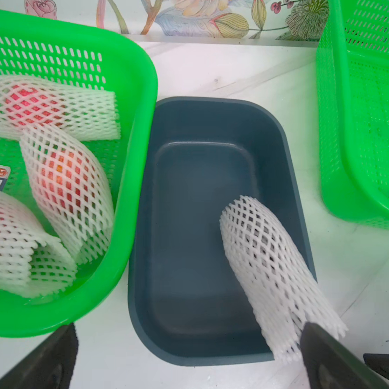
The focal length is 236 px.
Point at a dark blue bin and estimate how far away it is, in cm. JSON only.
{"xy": [221, 104], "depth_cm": 26.5}
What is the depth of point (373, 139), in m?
0.35
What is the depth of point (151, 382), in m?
0.22
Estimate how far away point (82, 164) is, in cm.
21.9
